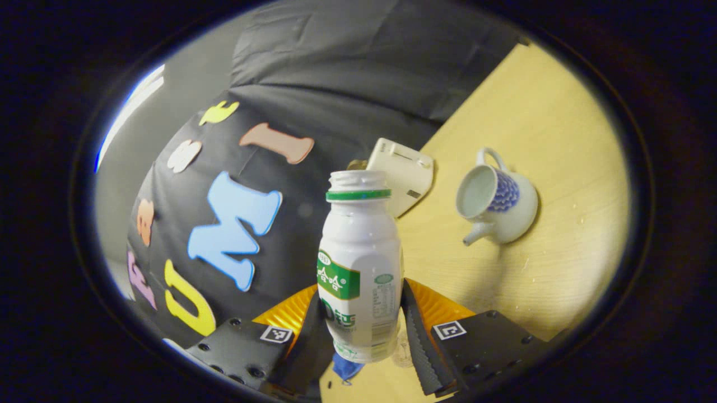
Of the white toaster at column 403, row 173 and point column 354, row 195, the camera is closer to point column 354, row 195.
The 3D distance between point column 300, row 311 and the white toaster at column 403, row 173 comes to 37.8 cm.
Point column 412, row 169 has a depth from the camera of 41.2 cm.
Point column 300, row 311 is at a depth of 8.8 cm.
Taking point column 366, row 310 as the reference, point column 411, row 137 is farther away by 62.4 cm.
